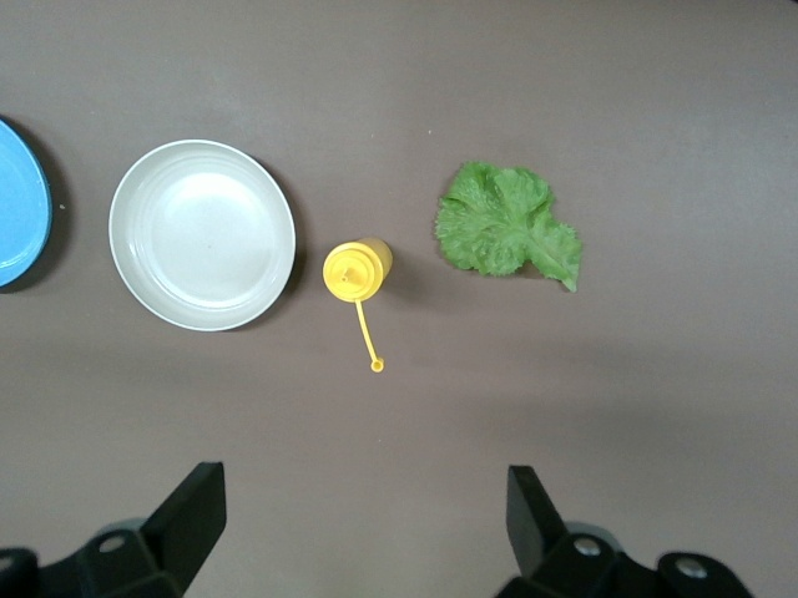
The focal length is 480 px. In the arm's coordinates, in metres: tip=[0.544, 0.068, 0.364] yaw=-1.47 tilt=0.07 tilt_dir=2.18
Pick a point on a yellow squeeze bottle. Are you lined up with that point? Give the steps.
Yellow squeeze bottle: at (358, 264)
Where the gripper would land: (408, 306)
Error right in the image ≈ -0.033 m
Error up in the image ≈ 0.056 m
Image right, in the arm's axes = (cos(yaw), sin(yaw)) = (cos(-1.47), sin(-1.47)) = (0.101, -0.995)
Image up, in the arm's axes = (-sin(yaw), cos(yaw)) = (0.995, 0.101)
Move = error right × image right + error up × image up = -0.033 × (0.101, -0.995) + 0.056 × (0.995, 0.101) = (0.052, 0.038) m
Target = tip + move = (0.544, 0.068) + (0.052, 0.038) = (0.596, 0.106) m
Distance to move = √(0.052² + 0.038²) = 0.064 m
Lined up (within 0.02 m)? 0.064 ≥ 0.02, so no
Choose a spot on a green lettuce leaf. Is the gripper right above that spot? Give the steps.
Green lettuce leaf: at (496, 224)
Where the gripper would land: (408, 306)
Error right in the image ≈ 0.091 m
Error up in the image ≈ 0.086 m
Image right, in the arm's axes = (cos(yaw), sin(yaw)) = (cos(-1.47), sin(-1.47)) = (0.101, -0.995)
Image up, in the arm's axes = (-sin(yaw), cos(yaw)) = (0.995, 0.101)
Move = error right × image right + error up × image up = 0.091 × (0.101, -0.995) + 0.086 × (0.995, 0.101) = (0.095, -0.082) m
Target = tip + move = (0.544, 0.068) + (0.095, -0.082) = (0.639, -0.014) m
Distance to move = √(0.095² + (-0.082)²) = 0.125 m
Lined up (within 0.02 m)? 0.125 ≥ 0.02, so no
